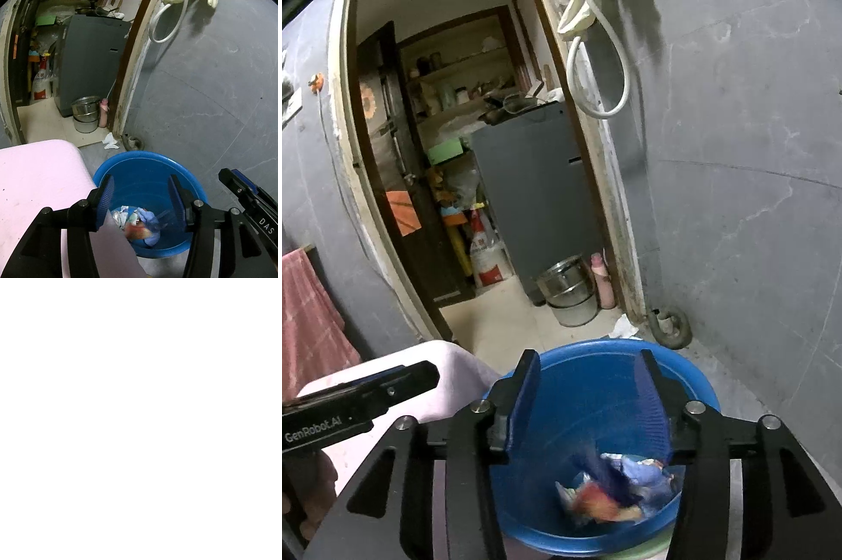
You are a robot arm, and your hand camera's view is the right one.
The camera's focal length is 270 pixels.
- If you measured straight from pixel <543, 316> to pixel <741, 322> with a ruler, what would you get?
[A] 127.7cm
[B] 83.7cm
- [B]
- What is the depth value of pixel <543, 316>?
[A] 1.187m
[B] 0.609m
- [A]
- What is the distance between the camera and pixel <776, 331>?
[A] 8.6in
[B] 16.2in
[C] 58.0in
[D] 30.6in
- [B]
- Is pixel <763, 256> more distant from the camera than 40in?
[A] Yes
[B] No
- [B]
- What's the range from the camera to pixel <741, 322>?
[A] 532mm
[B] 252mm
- [A]
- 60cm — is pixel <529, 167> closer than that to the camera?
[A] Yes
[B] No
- [B]
